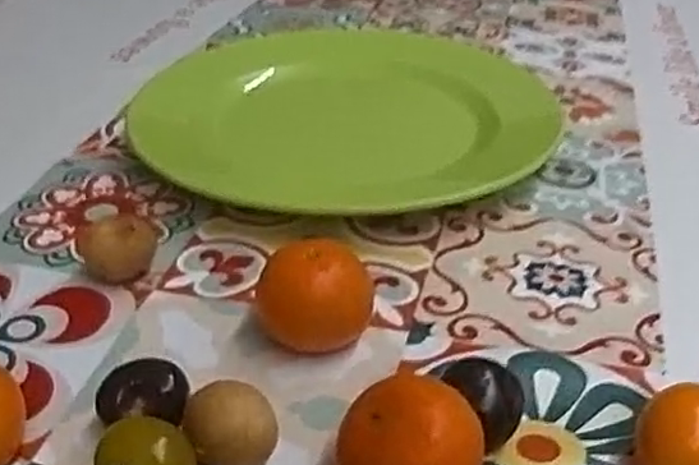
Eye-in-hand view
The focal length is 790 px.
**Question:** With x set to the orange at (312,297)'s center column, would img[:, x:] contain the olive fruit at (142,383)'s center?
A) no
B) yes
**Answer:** A

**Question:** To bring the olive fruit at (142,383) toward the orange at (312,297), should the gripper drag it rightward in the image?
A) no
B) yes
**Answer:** B

